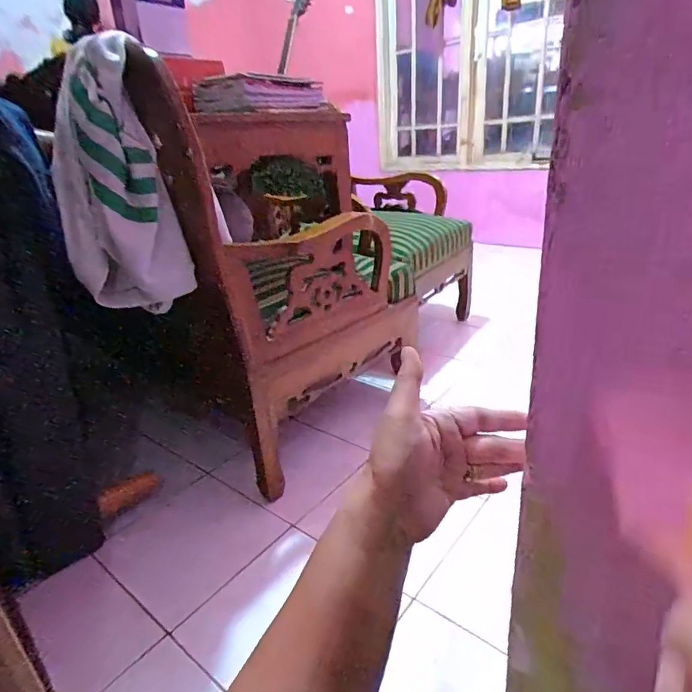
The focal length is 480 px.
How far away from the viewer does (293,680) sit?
0.279m

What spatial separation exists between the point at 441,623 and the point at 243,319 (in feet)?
2.061

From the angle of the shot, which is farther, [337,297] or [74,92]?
[337,297]

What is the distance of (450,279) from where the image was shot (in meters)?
1.691

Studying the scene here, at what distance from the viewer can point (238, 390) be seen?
0.988 meters

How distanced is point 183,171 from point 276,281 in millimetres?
257

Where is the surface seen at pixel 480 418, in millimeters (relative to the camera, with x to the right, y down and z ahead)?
(103, 56, 364)

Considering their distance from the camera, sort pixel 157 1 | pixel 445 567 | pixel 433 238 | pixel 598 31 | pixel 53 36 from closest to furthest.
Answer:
pixel 598 31 < pixel 445 567 < pixel 157 1 < pixel 433 238 < pixel 53 36

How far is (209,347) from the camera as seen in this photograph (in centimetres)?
90.4

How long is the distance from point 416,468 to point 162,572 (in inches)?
31.90

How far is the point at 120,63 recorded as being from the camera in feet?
2.279

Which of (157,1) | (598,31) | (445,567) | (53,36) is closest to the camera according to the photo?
(598,31)

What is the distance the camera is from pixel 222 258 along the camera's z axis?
851 mm

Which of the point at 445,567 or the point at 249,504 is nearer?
the point at 445,567

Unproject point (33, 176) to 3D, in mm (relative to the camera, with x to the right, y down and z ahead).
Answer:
(-440, -239, 672)

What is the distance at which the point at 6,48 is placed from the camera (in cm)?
183.5

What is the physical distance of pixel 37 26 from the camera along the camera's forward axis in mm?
2016

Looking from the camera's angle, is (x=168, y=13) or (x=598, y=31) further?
(x=168, y=13)

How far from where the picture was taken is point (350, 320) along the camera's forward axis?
3.674ft

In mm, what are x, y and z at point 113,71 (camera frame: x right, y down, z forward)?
(-337, -398, 690)

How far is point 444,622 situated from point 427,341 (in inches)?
40.69

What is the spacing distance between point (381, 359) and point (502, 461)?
2.890 ft

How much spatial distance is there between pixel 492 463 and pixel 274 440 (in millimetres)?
726
